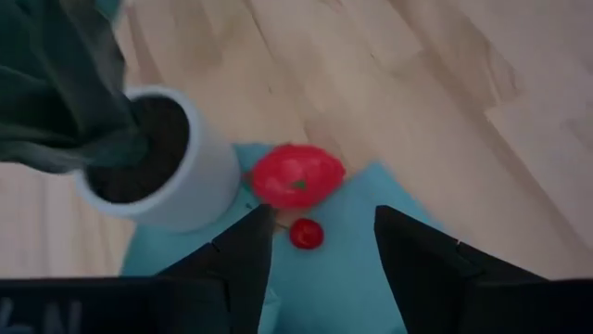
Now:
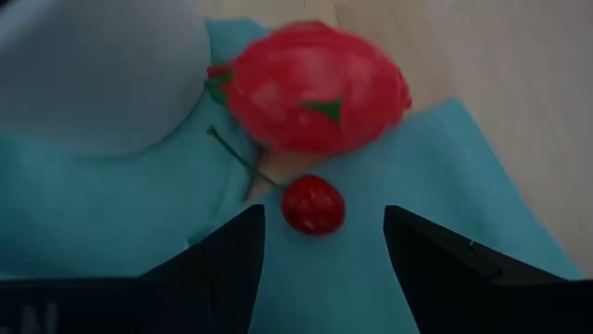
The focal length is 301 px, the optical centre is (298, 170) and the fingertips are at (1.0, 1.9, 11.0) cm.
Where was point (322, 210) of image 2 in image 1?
[310, 235]
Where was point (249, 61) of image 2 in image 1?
[261, 170]
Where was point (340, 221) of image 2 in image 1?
[322, 239]
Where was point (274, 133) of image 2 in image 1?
[279, 200]
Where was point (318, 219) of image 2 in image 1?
[310, 240]
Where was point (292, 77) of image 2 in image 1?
[282, 173]
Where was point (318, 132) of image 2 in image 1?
[300, 196]
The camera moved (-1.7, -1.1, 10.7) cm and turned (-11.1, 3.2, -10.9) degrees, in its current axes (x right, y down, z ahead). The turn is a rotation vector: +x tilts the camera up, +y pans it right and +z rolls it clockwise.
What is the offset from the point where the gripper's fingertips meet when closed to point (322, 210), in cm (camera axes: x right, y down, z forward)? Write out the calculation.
In image 1: (310, 235)
Lens distortion: small
With the camera's turn undone = (310, 235) rotated by (11.1, -3.2, 10.9) degrees = (286, 176)
Shift in x = 286 - 322 = -36 px
Pixels from centre = 286 - 298 = -12 px
Depth = (focal length * move right - pixels from centre * move ahead) / shift = (301 * (-1.7) - (-12) * 10.7) / (-36) = (-511.7 - (-128.4)) / (-36) = -383.3 / (-36) = 10.6 cm
Right of the camera = (x - centre x) * depth / focal length = (322 - 298) * 10.6 / 301 = 0.8 cm
Down from the camera = (y - centre y) * depth / focal length = (210 - 170) * 10.6 / 301 = 1.4 cm
From the fingertips = (right, down, depth) - fingertips = (0.8, 1.4, 10.6) - (1.0, 1.9, 11.0) = (-0.2, -0.5, -0.4) cm
If I closed now, would that point be between the fingertips? yes
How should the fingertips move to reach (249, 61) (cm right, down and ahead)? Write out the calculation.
In image 1: (261, 170)
Lens distortion: small
With the camera's turn undone = (261, 170) rotated by (11.1, -3.2, 10.9) degrees = (249, 102)
Shift in y = 102 - 61 = 41 px
Pixels from centre = 102 - 170 = -68 px
Depth = (focal length * move down - pixels from centre * move ahead) / shift = (301 * (-1.1) - (-68) * 10.7) / 41 = (-331.1 - (-727.6)) / 41 = 396.5 / 41 = 9.7 cm
Right of the camera = (x - centre x) * depth / focal length = (249 - 298) * 9.7 / 301 = -1.6 cm
Down from the camera = (y - centre y) * depth / focal length = (61 - 170) * 9.7 / 301 = -3.5 cm
From the fingertips = (right, down, depth) - fingertips = (-1.6, -3.5, 9.7) - (1.0, 1.9, 11.0) = (-2.6, -5.4, -1.3) cm
If I closed now, would that point be between the fingertips? no
